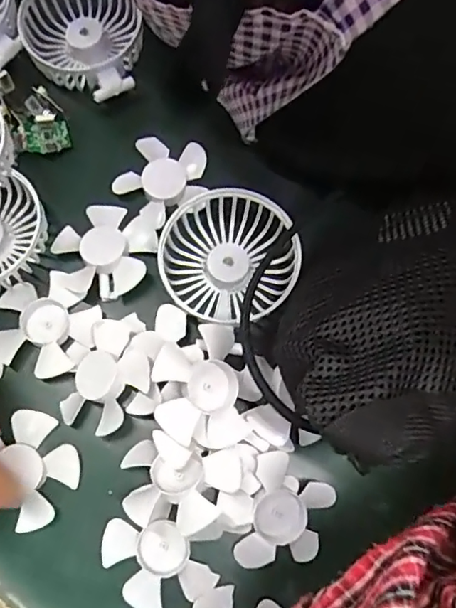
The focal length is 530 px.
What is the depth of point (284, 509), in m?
0.31
